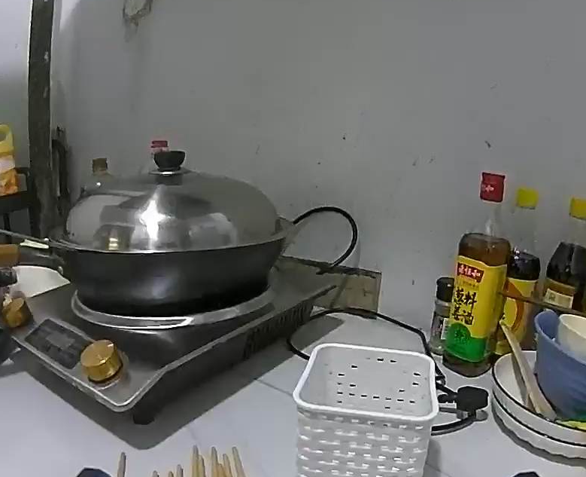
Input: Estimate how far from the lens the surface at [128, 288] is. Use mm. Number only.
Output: 483
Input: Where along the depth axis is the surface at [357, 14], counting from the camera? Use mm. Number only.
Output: 693
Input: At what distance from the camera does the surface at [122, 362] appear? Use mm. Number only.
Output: 425
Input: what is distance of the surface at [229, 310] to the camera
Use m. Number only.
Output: 0.528
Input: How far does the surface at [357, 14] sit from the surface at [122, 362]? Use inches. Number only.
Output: 24.4
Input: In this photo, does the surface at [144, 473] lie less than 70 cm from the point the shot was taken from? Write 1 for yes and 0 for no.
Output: 1
